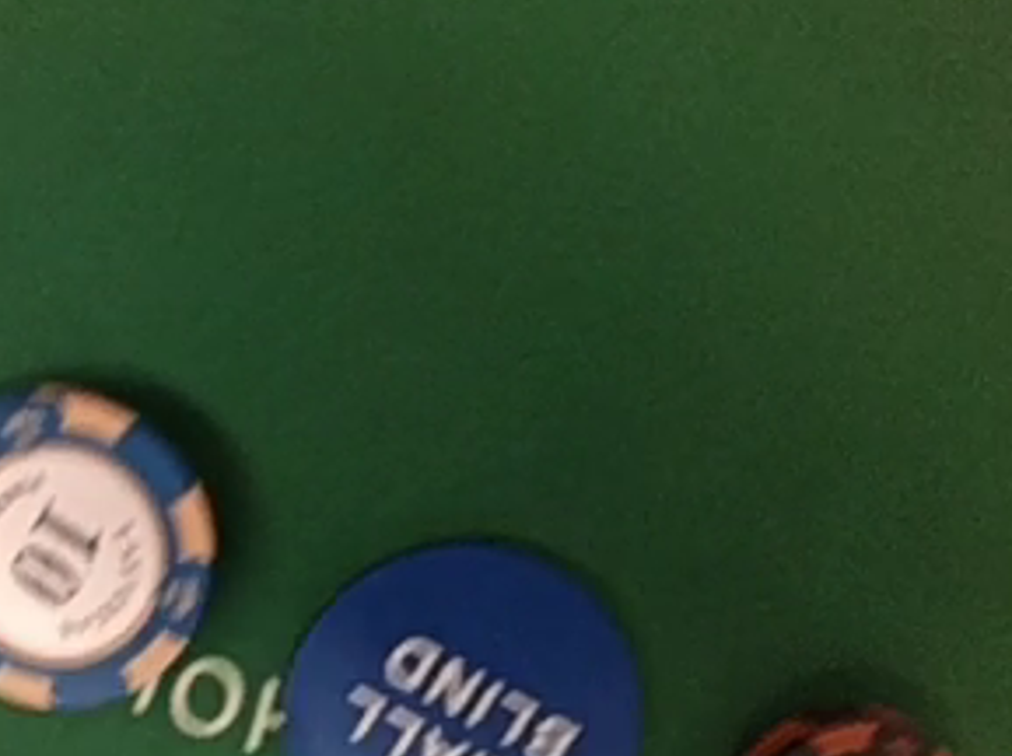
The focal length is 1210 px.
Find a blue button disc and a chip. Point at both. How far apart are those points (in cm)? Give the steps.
Blue button disc: at (460, 740), depth ≈ 15.9 cm
Chip: at (57, 530), depth ≈ 14.9 cm
Difference in the image plane ≈ 5.9 cm
Depth difference = 15.9 − 14.9 = 1.0 cm
Total distance = √(difference in the image plane² + depth difference²) = √(5.9² + 1.0²) = 6.0 cm
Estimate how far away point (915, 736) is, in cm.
15.4
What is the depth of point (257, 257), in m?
0.153
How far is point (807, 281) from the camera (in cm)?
15.3
